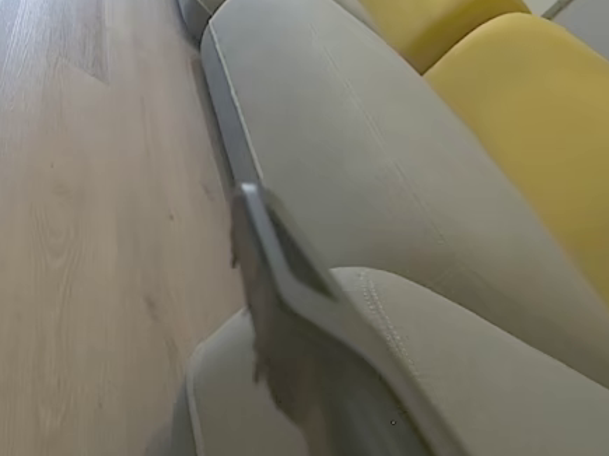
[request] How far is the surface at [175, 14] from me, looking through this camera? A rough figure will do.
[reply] It's about 201 cm away.
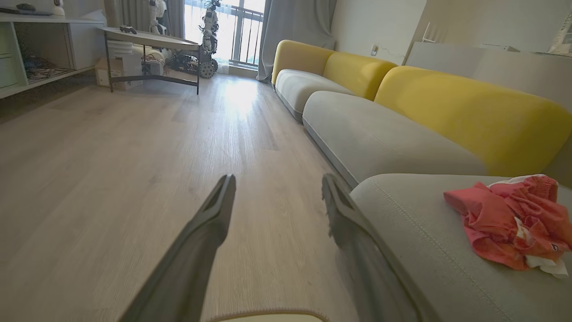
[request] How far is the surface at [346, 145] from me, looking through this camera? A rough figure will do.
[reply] It's about 115 cm away.
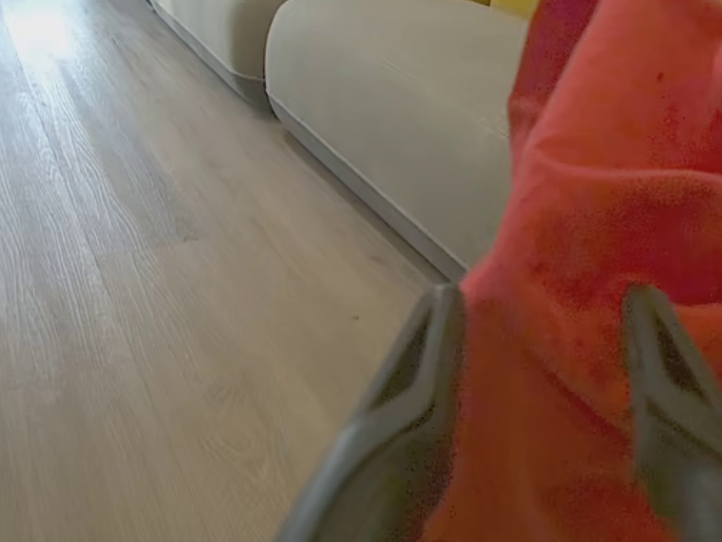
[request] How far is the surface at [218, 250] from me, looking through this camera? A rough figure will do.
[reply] It's about 133 cm away.
